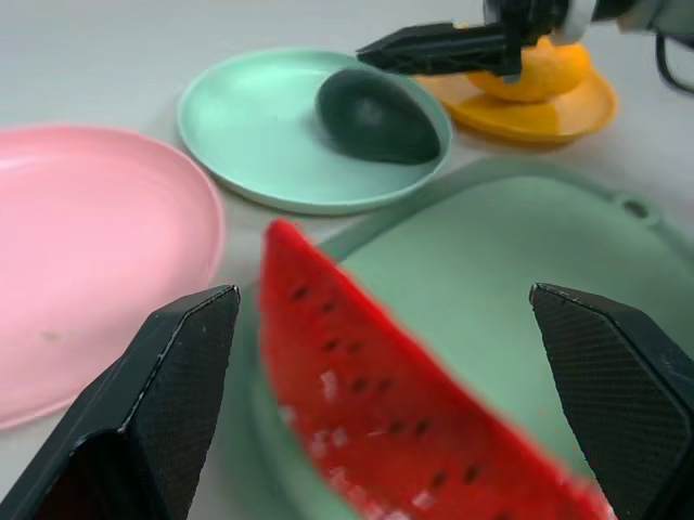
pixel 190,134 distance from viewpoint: 11 in
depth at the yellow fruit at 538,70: 14 in
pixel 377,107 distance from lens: 11 in
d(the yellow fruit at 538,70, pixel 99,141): 13 in
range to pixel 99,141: 11 in
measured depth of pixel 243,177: 11 in
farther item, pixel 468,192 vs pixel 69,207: pixel 468,192
